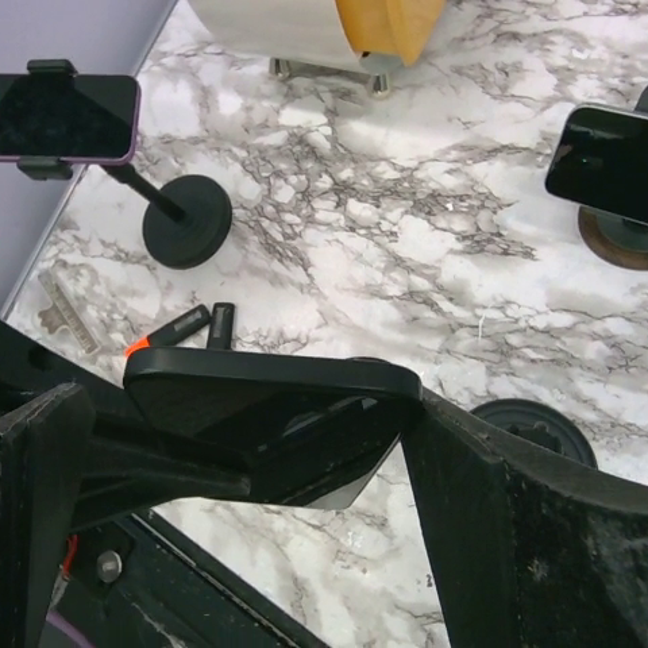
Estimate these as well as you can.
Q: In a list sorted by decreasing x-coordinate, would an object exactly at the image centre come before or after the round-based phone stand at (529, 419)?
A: after
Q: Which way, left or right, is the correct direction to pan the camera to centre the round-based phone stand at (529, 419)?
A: right
